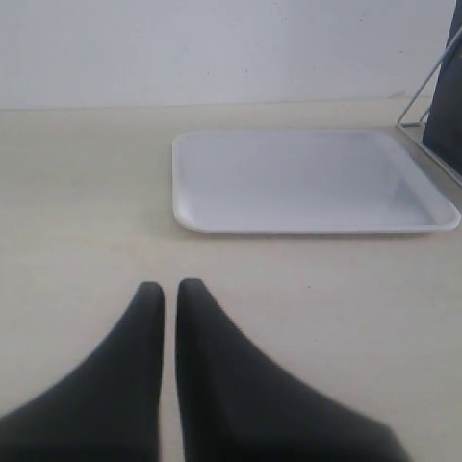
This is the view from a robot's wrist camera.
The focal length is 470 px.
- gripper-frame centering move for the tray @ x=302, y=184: right 14cm, down 8cm
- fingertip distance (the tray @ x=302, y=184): 41cm
